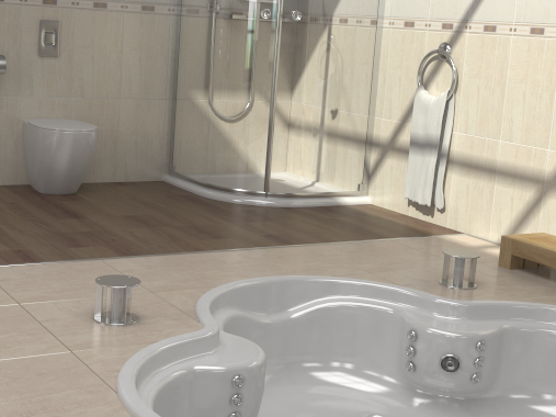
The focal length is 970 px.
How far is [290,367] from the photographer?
383 cm

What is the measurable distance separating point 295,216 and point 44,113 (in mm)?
1563

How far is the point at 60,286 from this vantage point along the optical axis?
351 cm

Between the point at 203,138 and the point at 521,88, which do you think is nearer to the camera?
the point at 521,88

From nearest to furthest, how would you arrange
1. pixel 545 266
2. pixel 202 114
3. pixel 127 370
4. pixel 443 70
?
pixel 127 370 < pixel 545 266 < pixel 443 70 < pixel 202 114

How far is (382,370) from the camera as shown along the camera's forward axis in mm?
3816

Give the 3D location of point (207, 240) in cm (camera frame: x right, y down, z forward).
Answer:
(-32, 15, 443)

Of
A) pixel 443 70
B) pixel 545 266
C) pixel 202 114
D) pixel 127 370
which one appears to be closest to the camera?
pixel 127 370

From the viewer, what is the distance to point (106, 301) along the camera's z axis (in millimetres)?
3146

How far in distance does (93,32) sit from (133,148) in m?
0.73

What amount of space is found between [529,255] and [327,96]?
1641mm

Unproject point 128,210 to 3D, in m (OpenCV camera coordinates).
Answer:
(-0.77, 0.01, 4.98)

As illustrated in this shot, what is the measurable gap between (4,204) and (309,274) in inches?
70.6

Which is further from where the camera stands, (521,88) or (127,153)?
(127,153)

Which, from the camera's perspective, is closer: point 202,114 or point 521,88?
point 521,88

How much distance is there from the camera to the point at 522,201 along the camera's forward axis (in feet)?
15.5

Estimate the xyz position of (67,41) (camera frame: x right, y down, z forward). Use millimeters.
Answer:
(-1195, -950, 5438)

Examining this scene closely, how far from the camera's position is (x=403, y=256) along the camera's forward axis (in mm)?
4437

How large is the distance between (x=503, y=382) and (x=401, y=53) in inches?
89.2

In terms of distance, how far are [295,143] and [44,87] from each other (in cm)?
145

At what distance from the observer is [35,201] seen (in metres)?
5.03

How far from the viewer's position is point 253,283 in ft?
12.2

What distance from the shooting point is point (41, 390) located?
8.38ft
